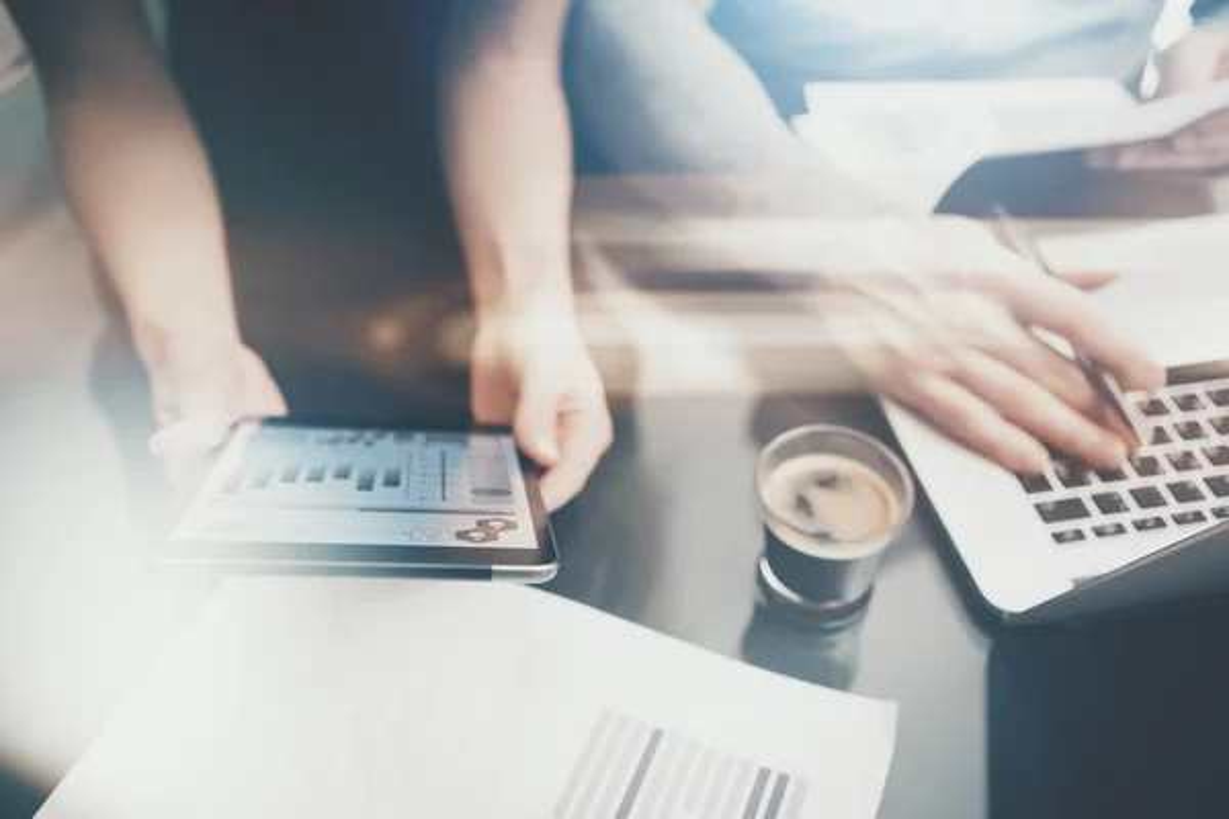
1. Taking depth into account, what's the distance between the spot at pixel (488,234) and the tablet near (367,504)?
Taking depth into account, the spot at pixel (488,234) and the tablet near (367,504) are 0.252 m apart.
2. Taking depth into account, what's the distance between the spot at pixel (511,617) and the spot at pixel (437,377)?
Taking depth into account, the spot at pixel (511,617) and the spot at pixel (437,377) are 0.235 m apart.
3. Which one is closer up, the tablet near (367,504) or the spot at pixel (488,234)?
Out of the tablet near (367,504) and the spot at pixel (488,234), closest to the camera is the tablet near (367,504).
4. Need the farther of the spot at pixel (437,377) and the spot at pixel (511,617) from the camera.
Between the spot at pixel (437,377) and the spot at pixel (511,617), the one lying at greater depth is the spot at pixel (437,377).
5. Can you tell how far the spot at pixel (138,623) is from the camera?
The spot at pixel (138,623) is at a depth of 0.946 m.
